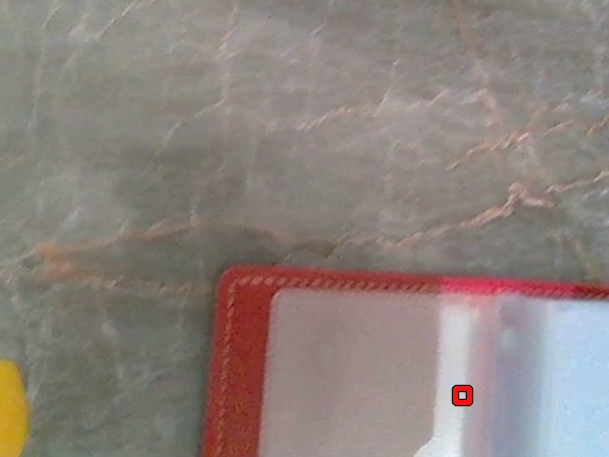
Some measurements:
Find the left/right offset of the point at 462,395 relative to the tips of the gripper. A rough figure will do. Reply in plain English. From here, 4 centimetres right.
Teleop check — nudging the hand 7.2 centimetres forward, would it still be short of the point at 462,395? no
